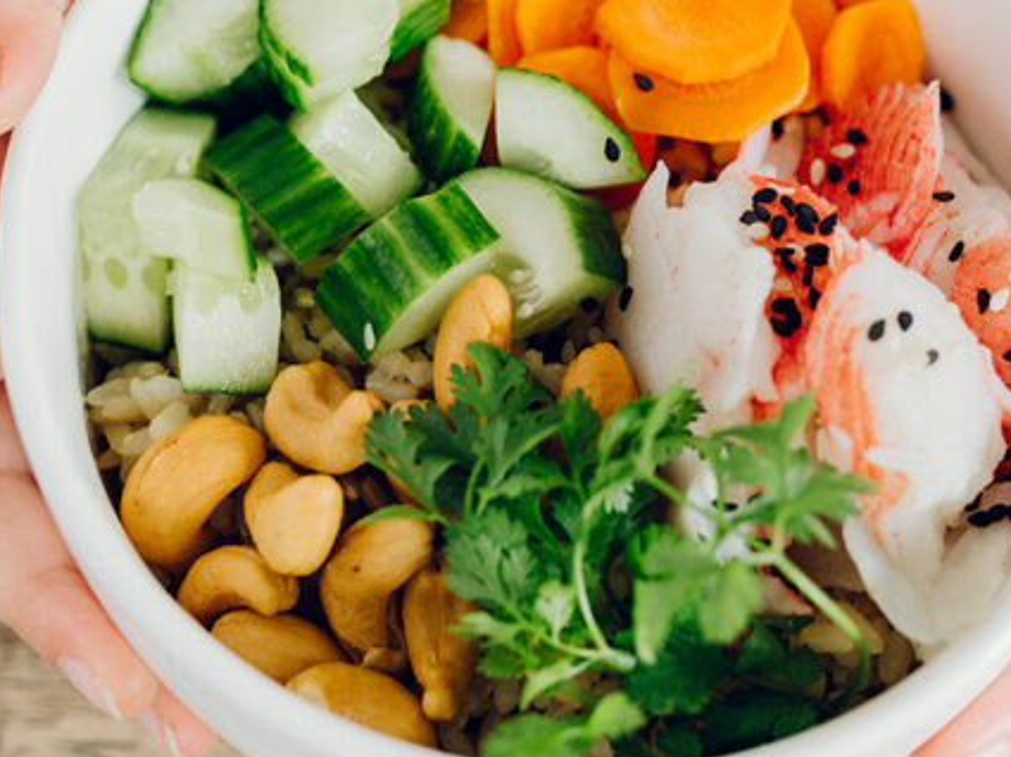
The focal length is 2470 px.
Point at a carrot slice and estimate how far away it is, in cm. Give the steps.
Pixel: (698, 15)
Edge pixels: (598, 27), (790, 3)
Apparent size = sqrt((790 - 598)^2 + (27 - 3)^2) = 193 px
True size ≈ 2.9 cm
Distance = focal length * true size / apparent size = 2470 * 2.9 / 193 = 37.1 cm
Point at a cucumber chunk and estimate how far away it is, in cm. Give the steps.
Pixel: (117, 234)
Edge pixels: (110, 341), (155, 110)
Apparent size = sqrt((155 - 110)^2 + (341 - 110)^2) = 235 px
True size ≈ 3.4 cm
Distance = focal length * true size / apparent size = 2470 * 3.4 / 235 = 35.7 cm
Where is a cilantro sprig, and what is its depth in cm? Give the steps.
Pixel: (619, 567)
Edge pixels: (400, 410), (819, 705)
Apparent size = sqrt((819 - 400)^2 + (705 - 410)^2) = 512 px
True size ≈ 6.7 cm
Distance = focal length * true size / apparent size = 2470 * 6.7 / 512 = 32.3 cm
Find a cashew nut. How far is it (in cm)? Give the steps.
Pixel: (186, 486)
Edge pixels: (139, 553), (239, 420)
Apparent size = sqrt((239 - 139)^2 + (553 - 420)^2) = 166 px
True size ≈ 2.3 cm
Distance = focal length * true size / apparent size = 2470 * 2.3 / 166 = 34.2 cm
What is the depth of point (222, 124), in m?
0.375
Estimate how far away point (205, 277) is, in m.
0.353
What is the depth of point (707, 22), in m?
0.367
